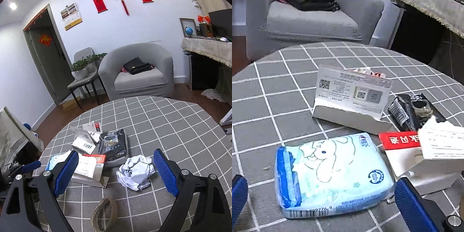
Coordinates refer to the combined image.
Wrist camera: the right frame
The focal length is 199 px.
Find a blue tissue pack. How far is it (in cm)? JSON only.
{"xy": [331, 177], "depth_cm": 12.5}
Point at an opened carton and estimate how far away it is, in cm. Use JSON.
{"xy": [351, 103], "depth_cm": 20.7}
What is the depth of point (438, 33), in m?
1.304
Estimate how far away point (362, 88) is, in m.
0.194
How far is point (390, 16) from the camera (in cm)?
137.3
